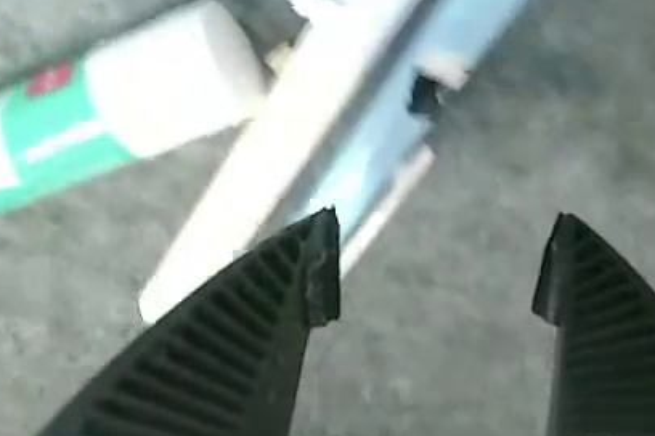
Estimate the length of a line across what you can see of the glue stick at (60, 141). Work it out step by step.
True span ≈ 2.1 cm
Opposite edges: (34, 71), (77, 183)
Span in the image = √((77 − 34)² + (183 − 71)²) = 120 px
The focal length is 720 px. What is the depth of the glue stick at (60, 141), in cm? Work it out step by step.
Depth = focal length × true span / span in the image = 720 × 2.1 / 120 = 12.6 cm
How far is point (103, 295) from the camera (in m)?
0.160
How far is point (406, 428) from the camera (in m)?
0.174
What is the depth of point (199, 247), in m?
0.140
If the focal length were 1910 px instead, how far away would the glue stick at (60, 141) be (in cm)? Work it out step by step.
Depth = focal length × true span / span in the image = 1910 × 2.1 / 120 = 33.4 cm
